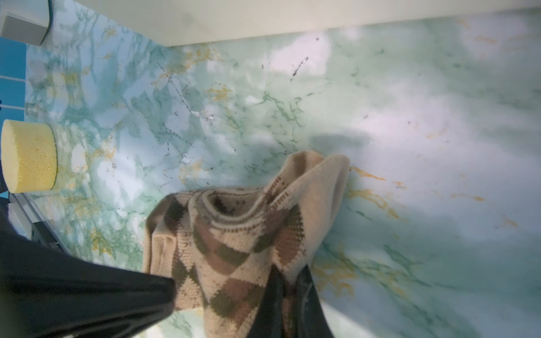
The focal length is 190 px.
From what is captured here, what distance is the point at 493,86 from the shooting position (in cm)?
7.3

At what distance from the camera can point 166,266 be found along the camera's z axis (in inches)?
5.44

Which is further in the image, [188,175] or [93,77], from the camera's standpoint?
[93,77]

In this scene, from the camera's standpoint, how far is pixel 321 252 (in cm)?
10.6

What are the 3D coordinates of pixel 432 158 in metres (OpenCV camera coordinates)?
(0.064, -0.003, 0.082)

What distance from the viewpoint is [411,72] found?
85mm

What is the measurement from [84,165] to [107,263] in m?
0.121

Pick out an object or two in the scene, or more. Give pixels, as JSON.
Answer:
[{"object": "socks", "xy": [234, 242]}]

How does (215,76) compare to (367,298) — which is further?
(215,76)

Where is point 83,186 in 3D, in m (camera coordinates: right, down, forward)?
(-0.267, 0.027, 0.248)

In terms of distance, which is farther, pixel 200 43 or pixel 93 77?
pixel 93 77

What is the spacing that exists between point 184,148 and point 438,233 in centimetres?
17.2

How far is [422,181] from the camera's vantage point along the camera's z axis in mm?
84

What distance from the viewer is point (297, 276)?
7.9 cm

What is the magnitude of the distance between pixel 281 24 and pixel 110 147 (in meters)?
0.229

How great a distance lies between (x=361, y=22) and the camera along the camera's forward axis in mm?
93

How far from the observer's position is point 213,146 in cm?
14.0

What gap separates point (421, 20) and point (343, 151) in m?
0.063
